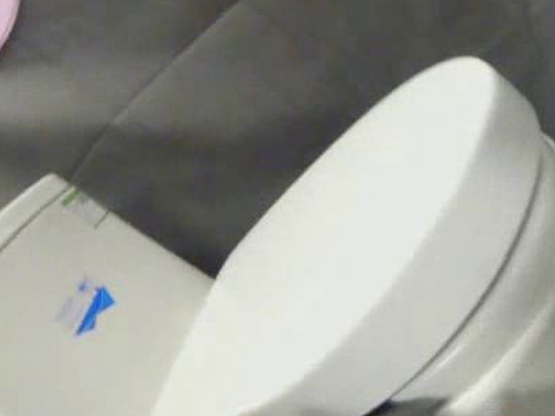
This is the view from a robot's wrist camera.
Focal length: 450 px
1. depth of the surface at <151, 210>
76.4 cm
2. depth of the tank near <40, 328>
41.7 cm
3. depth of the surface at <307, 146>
72.4 cm
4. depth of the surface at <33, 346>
39.8 cm
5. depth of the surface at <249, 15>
65.9 cm
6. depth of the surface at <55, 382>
38.6 cm
